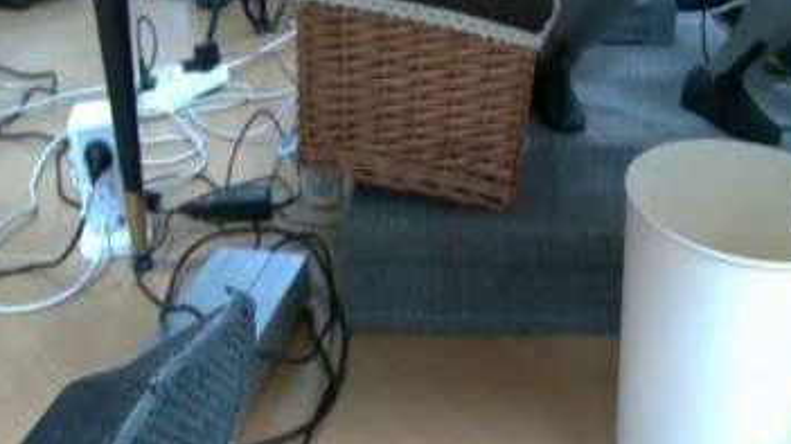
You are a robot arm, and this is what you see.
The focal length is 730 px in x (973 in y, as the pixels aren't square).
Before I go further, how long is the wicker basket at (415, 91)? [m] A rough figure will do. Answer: 0.29 m end to end.
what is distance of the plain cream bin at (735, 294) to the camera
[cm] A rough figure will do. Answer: About 60 cm.
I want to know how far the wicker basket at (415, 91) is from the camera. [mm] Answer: It's roughly 931 mm from the lens.
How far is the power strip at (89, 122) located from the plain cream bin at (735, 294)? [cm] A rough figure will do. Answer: About 93 cm.
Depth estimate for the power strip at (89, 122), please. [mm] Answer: The power strip at (89, 122) sits about 1057 mm away.
